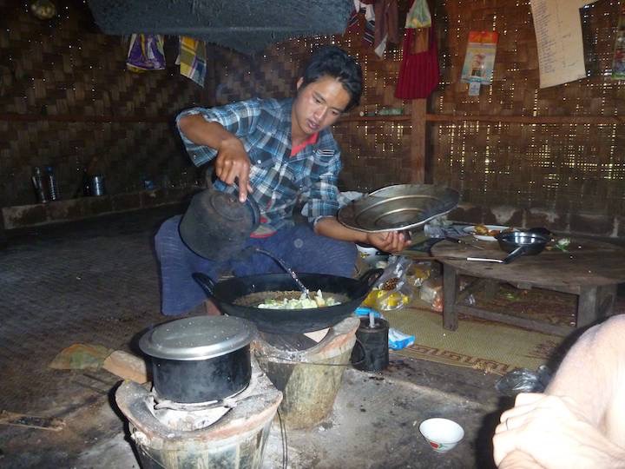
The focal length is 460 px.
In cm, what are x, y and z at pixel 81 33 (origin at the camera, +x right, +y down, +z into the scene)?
(-318, -277, 634)

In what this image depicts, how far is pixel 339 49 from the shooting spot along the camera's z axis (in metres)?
2.18

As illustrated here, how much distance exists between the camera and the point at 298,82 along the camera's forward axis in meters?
2.32

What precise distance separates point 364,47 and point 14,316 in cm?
478

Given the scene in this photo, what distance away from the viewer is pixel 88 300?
347 cm

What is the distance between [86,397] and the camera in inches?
85.7

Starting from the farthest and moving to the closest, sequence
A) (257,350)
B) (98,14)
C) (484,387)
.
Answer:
(484,387) → (257,350) → (98,14)

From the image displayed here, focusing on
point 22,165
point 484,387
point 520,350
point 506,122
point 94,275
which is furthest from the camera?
point 22,165

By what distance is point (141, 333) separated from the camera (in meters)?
2.92

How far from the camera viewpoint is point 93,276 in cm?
403

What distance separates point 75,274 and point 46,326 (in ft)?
3.76

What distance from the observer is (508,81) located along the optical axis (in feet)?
16.3

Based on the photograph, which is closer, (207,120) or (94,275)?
(207,120)

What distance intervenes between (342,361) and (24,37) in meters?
6.19

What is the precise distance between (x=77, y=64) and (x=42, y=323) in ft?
15.2

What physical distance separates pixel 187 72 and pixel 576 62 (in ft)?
15.9

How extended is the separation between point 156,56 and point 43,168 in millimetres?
2155

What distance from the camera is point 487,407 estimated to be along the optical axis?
6.65ft

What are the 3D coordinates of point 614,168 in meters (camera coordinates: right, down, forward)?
(2.98, -0.66, 4.54)

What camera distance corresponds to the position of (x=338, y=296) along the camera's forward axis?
2049 millimetres

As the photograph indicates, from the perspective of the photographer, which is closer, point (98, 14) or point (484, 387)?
point (98, 14)

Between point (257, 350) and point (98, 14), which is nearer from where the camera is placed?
point (98, 14)

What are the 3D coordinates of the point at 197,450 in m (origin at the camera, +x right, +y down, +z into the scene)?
(-0.32, 0.60, 1.27)
